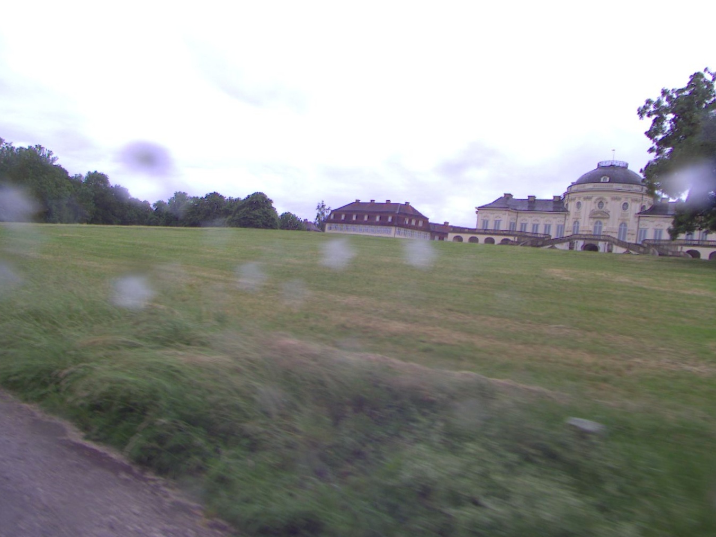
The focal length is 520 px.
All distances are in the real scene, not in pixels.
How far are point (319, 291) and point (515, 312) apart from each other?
15.7 ft

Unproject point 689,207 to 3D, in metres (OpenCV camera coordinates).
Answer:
(20.72, -3.63, 32.45)

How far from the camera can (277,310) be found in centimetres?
989

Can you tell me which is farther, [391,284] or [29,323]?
[391,284]

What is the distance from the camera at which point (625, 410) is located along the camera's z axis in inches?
189

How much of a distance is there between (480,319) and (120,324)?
262 inches

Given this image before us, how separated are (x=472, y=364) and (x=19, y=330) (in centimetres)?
571

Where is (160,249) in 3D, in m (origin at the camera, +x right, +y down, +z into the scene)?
(-9.09, -0.83, 24.28)

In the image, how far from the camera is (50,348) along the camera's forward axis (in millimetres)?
6358

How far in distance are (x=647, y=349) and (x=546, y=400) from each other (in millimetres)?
4802

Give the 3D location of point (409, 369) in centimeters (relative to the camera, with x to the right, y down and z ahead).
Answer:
(54, 100, 534)

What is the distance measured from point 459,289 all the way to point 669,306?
547 cm

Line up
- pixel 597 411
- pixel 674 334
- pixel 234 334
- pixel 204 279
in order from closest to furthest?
pixel 597 411 → pixel 234 334 → pixel 674 334 → pixel 204 279

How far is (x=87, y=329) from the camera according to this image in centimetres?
640

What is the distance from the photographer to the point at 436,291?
46.1 feet

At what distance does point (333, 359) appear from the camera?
5.09m

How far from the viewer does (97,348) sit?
5797 mm

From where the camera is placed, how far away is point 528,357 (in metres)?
7.28

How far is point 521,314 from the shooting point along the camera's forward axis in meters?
11.1

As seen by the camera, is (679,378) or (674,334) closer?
(679,378)

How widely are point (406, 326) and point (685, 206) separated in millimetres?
31343

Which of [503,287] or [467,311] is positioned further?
[503,287]

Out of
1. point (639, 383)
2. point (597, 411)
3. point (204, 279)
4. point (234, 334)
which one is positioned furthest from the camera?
point (204, 279)
